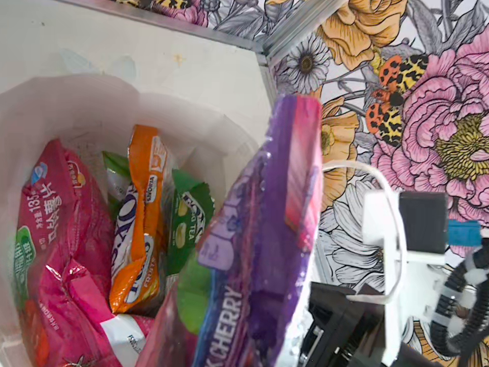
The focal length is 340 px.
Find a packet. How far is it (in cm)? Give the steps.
Location: (140, 222)
Edges: (116, 218), (167, 222)
Apparent size = √((167 − 116)² + (222 − 218)²) = 51 px
Real size ≈ 3.5 cm
Depth = focal length × real size / apparent size = 340 × 3.5 / 51 = 23.3 cm
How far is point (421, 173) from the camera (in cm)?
62.0
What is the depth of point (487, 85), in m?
0.534
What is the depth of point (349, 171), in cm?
72.4
